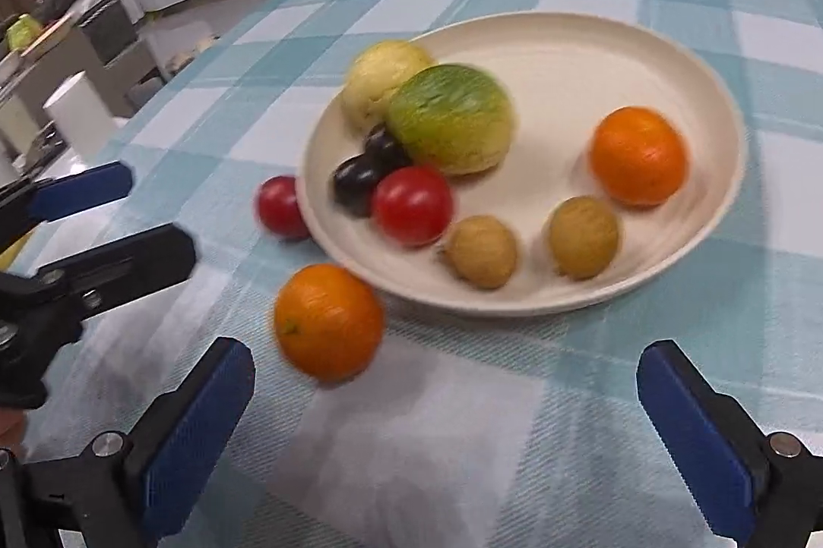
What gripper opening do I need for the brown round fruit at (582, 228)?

2.5 centimetres.

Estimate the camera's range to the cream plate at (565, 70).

24.3 centimetres.

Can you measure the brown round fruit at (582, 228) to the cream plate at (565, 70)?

13.0 centimetres.

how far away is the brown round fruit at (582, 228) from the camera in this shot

14.7 centimetres.

